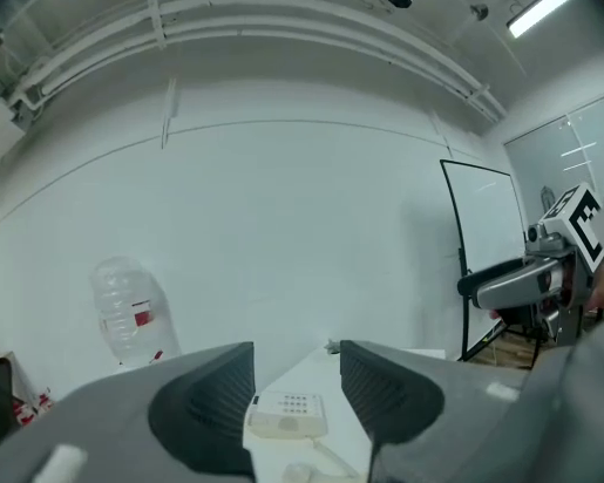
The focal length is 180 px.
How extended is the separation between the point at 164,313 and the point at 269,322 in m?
0.55

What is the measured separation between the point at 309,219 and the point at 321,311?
0.51 meters

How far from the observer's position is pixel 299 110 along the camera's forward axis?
3.576 feet

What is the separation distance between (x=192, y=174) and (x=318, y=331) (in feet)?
3.68

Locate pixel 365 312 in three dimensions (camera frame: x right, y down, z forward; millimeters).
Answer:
(380, 419, 977)

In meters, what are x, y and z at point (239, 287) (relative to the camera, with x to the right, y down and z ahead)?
(-0.315, 0.233, 0.847)

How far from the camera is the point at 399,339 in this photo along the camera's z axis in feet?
3.29

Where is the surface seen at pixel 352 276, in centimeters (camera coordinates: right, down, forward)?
(29.2, 19.8, 99.0)

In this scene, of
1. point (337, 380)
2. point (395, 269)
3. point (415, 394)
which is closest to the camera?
point (415, 394)

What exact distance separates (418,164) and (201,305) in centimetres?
181.9

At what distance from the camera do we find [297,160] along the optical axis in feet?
3.35

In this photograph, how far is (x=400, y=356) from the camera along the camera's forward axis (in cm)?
6.2

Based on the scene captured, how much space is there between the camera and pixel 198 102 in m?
0.95

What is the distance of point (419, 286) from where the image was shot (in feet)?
3.60

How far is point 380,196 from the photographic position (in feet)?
3.68

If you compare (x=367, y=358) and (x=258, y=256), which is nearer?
(x=367, y=358)

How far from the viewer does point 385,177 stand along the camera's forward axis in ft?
3.79

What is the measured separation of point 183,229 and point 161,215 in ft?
0.53

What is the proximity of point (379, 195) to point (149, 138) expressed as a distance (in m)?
1.53

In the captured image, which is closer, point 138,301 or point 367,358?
point 367,358

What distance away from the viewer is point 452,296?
3.849 ft

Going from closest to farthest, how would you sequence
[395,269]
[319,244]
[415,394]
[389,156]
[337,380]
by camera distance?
1. [415,394]
2. [337,380]
3. [319,244]
4. [395,269]
5. [389,156]

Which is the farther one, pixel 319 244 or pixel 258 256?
pixel 319 244
